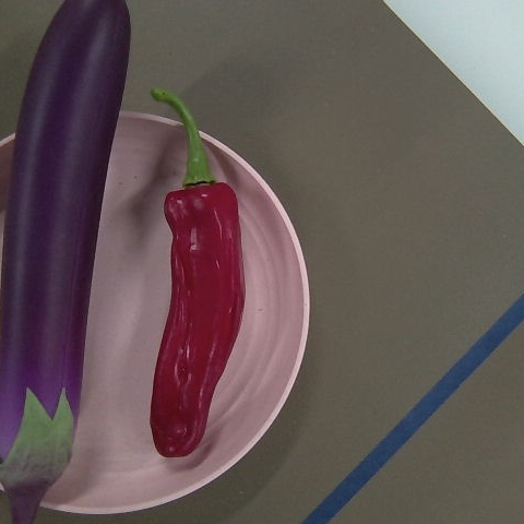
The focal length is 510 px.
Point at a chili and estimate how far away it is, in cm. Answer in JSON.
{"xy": [200, 318], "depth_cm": 24.2}
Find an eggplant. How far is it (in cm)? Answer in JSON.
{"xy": [57, 251], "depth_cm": 22.3}
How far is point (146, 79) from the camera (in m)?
0.291
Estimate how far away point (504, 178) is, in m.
0.298
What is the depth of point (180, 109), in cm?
24.8
